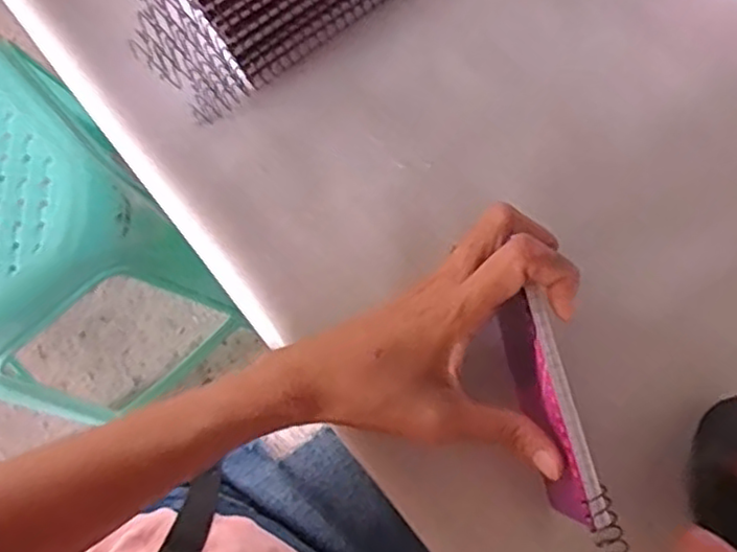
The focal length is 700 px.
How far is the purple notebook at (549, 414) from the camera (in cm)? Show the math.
Edges: (516, 293), (588, 528)
True size ≈ 11.8 cm
Size in pixels = sqrt((588 - 516)^2 + (528 - 293)^2) = 246 px
Distance = focal length * true size / size in pixels = 700 * 11.8 / 246 = 33.6 cm
